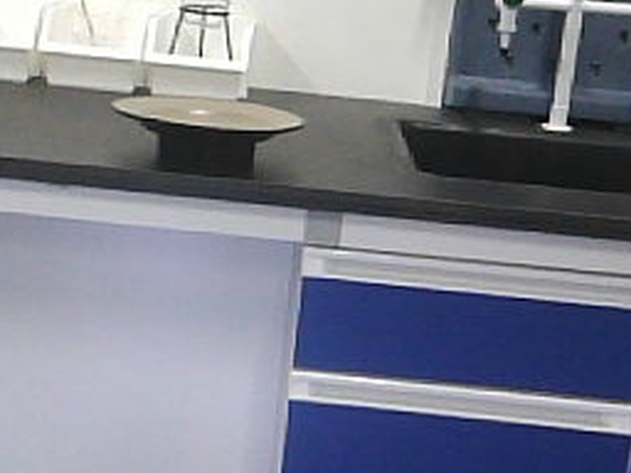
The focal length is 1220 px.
> please estimate depth for the point at (368, 388)
About 4.6 feet.
> Work out how far the point at (595, 146) is from the camera's viewpoint.
About 6.0 feet.
> Please identify which of the point at (109, 444) and the point at (486, 388) is nearest the camera.
The point at (486, 388).
> If I'm looking through this camera, how far away is the point at (277, 57)?
About 6.7 feet.
